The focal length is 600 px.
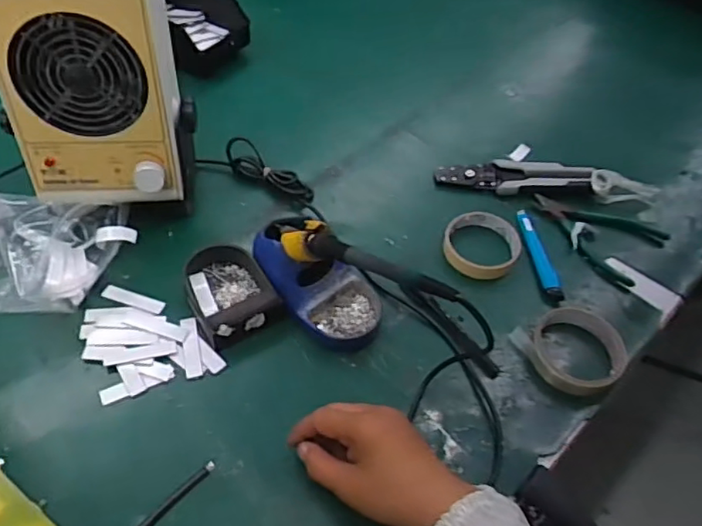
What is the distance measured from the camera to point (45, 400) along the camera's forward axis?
1.710 ft

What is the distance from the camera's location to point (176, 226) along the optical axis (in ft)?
2.131

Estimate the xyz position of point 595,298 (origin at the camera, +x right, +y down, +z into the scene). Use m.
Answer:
(0.257, 0.038, 0.627)

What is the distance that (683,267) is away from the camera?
2.203ft

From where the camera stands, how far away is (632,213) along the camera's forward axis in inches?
28.81

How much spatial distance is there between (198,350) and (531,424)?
315 mm

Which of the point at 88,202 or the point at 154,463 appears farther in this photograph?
the point at 88,202

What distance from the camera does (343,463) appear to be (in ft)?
1.489

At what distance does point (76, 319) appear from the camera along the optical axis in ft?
1.870

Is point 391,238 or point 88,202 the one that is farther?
point 391,238

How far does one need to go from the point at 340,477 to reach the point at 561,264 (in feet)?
1.140

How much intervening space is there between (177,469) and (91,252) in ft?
0.800

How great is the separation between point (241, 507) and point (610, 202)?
0.524 metres

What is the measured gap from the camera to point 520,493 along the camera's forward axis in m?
0.486

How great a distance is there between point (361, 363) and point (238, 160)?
0.285 m

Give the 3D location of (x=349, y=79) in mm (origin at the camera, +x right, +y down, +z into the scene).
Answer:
(-2, -268, 866)

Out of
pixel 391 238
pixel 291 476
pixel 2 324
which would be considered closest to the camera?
pixel 291 476

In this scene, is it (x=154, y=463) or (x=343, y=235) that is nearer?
(x=154, y=463)

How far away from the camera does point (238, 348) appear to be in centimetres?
55.7

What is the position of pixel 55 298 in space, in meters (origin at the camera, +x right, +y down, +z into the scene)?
(-0.283, 0.034, 0.571)

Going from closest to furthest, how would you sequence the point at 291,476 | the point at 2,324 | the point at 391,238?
the point at 291,476 < the point at 2,324 < the point at 391,238

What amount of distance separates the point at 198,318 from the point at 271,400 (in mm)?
109

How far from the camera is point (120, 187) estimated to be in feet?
1.943
